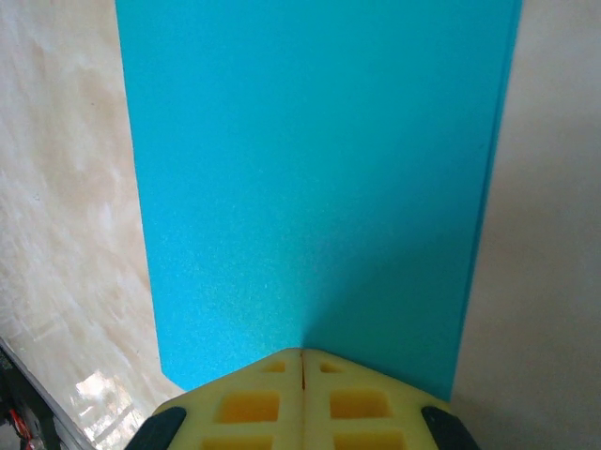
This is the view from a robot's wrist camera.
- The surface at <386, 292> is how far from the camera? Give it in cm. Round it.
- I'd say 7 cm.
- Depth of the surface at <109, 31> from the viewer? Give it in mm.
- Somewhere near 105 mm.
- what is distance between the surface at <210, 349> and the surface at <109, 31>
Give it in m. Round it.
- 0.10 m or so.
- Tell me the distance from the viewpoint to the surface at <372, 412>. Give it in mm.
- 72 mm, roughly.
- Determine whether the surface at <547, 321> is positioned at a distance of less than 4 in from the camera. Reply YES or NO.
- YES
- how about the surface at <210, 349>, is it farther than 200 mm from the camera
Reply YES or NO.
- NO
